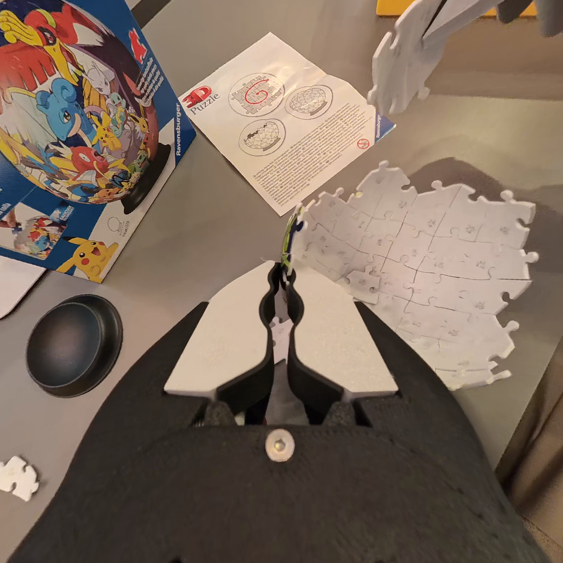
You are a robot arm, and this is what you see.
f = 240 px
Looking through the camera, pixel 558,545 is about 15.4 cm away.
The z-distance from the camera to pixel 318,10 is 29.1 cm.
The straight-line distance between pixel 558,545 and pixel 253,52 is 51.6 cm.
Looking through the camera, pixel 253,52 is about 28.7 cm away.
In the comparison between pixel 471,205 and pixel 355,168, the closer to the camera is pixel 471,205.
The distance from the camera to pixel 388,26 is 27.0 cm.
